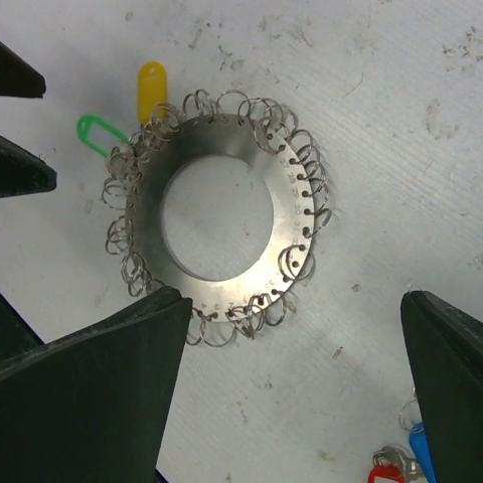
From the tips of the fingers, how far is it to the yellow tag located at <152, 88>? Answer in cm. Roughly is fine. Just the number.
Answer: 23
